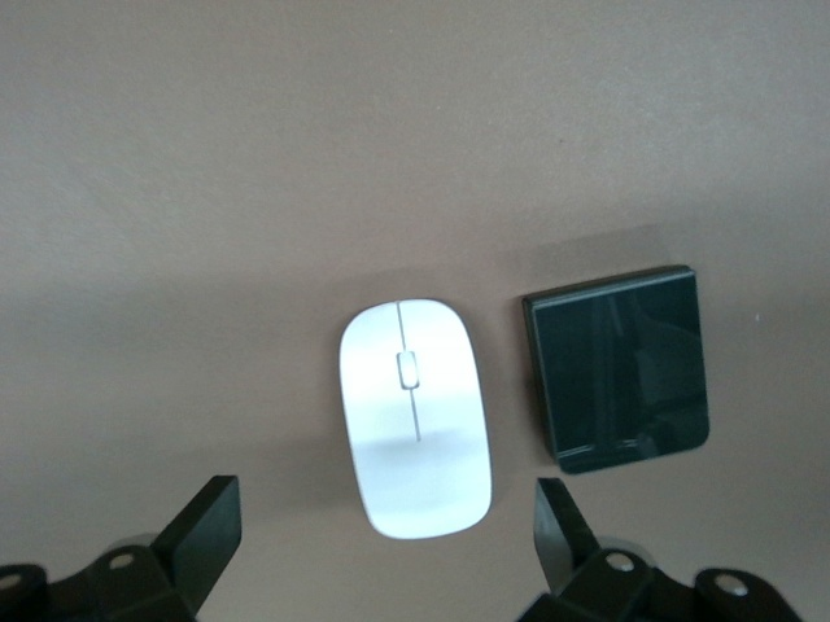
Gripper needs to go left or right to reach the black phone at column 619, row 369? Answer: right
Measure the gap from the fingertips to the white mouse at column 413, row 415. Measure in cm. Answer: approximately 4.7cm
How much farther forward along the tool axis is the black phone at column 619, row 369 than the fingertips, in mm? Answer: approximately 57mm
